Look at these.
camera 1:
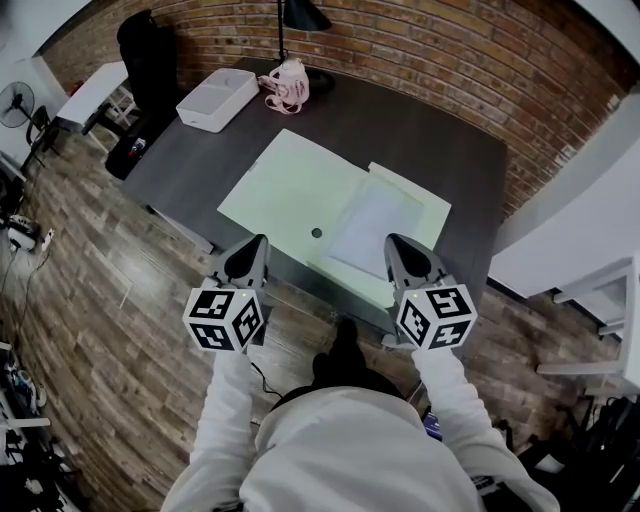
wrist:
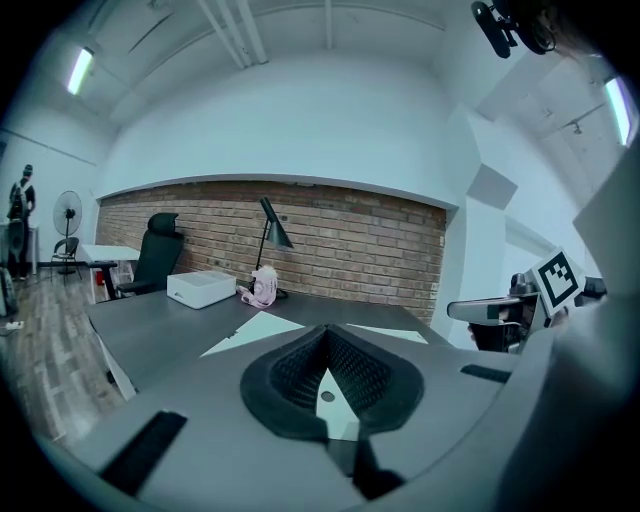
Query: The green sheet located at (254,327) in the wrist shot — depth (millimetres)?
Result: I'd say 398 mm.
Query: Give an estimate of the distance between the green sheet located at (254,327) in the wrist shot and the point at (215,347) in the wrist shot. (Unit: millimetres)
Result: I'd say 134 mm.
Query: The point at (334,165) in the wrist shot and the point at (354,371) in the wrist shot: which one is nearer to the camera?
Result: I'd say the point at (354,371) in the wrist shot.
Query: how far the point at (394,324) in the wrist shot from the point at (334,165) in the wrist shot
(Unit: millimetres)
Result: Around 854 mm, point to point.
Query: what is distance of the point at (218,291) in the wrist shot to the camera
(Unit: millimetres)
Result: I'd say 549 mm.
